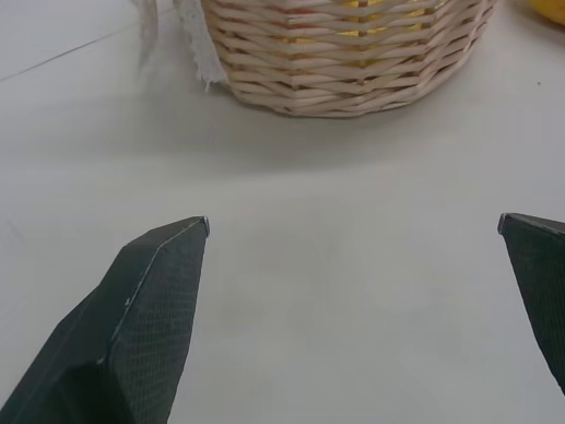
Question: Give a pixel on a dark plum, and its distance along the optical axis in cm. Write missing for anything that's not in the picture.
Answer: missing

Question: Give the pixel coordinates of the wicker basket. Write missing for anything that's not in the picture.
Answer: (354, 26)

